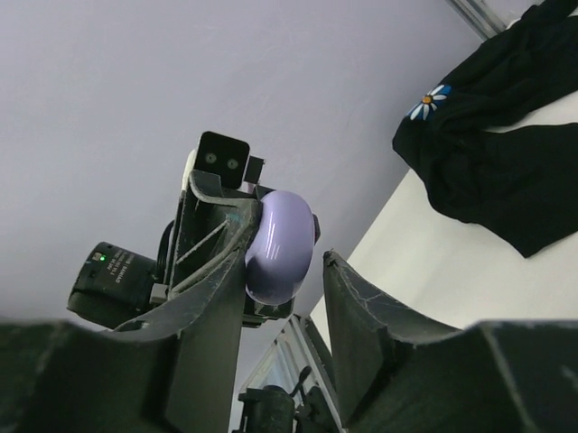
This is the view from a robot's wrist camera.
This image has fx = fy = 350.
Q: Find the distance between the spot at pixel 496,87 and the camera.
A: 0.541 metres
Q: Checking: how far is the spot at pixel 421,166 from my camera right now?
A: 0.572 metres
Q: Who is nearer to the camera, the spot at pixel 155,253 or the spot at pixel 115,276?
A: The spot at pixel 115,276
